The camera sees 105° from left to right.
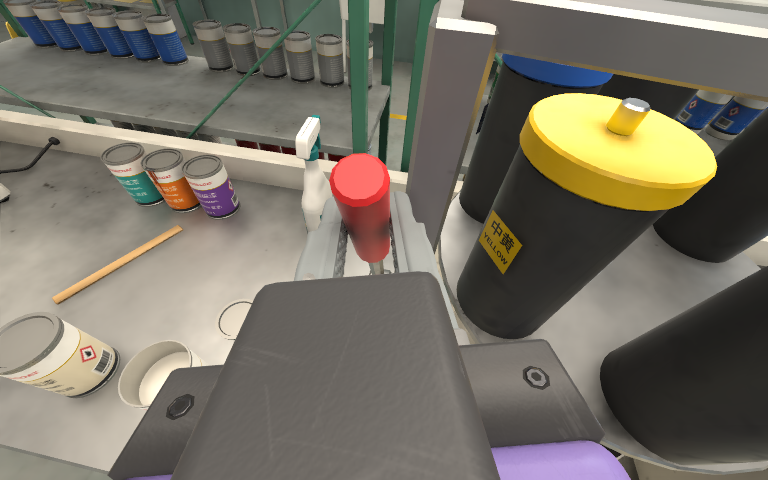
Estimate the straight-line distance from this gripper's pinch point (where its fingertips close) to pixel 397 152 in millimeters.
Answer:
2427

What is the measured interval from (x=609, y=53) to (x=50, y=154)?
1.347 metres

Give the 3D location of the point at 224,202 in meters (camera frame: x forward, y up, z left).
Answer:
(0.729, 0.092, 0.392)

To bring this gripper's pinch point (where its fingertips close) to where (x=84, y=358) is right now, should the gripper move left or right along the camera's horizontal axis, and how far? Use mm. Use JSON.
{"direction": "left", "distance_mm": 455}

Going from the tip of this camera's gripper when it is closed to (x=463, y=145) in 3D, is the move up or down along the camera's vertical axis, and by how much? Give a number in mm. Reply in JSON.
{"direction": "up", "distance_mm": 32}

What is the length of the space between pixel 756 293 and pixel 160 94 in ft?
4.250

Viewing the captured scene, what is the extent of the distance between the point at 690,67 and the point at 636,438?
0.313m

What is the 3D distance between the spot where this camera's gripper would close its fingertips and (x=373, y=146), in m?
2.481

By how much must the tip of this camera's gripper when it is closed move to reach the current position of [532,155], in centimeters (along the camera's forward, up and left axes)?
(2.5, 3.7, -10.6)

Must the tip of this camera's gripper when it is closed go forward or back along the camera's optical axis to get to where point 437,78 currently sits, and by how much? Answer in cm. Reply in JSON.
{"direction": "back", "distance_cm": 3.1}

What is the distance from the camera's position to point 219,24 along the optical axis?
0.981m

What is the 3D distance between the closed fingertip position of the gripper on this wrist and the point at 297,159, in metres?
0.686

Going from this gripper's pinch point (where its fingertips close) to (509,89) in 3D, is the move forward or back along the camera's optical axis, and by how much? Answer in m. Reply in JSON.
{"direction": "forward", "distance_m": 0.145}

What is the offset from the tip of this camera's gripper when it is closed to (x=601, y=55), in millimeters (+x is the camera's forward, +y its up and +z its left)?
(-53, 53, -93)

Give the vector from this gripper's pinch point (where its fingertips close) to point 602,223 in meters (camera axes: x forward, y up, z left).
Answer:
(0.017, -0.008, -0.145)

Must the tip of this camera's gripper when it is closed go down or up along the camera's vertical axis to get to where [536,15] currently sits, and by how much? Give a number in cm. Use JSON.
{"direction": "up", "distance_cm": 6.7}

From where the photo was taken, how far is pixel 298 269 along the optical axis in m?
0.107

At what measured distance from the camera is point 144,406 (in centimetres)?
37.1

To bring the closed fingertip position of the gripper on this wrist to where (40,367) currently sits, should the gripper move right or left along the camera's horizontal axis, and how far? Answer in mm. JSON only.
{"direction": "left", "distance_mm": 464}

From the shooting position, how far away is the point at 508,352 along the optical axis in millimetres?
61
